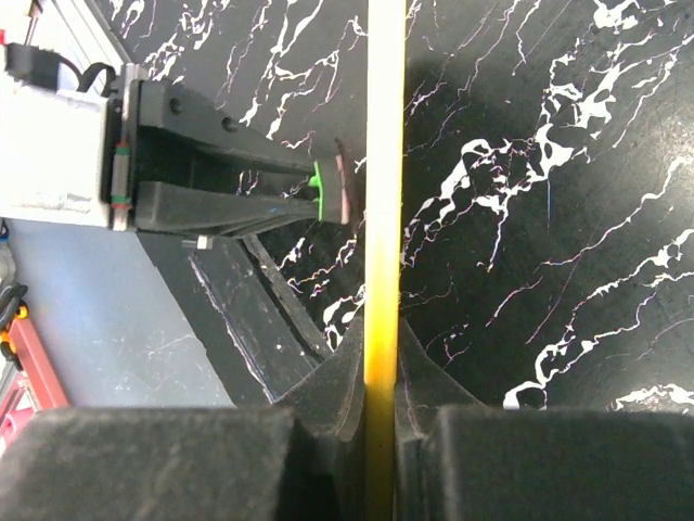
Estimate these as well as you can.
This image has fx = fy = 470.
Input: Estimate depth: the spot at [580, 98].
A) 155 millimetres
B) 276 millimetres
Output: B
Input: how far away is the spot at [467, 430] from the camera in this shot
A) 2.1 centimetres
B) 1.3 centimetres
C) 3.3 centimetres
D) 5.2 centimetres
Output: C
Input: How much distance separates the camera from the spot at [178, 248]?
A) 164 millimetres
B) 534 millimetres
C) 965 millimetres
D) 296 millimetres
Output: B
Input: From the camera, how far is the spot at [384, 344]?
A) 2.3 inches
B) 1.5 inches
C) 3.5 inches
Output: C
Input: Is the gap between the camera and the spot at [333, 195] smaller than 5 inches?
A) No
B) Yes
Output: A
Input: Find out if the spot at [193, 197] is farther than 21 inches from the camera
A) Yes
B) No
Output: B
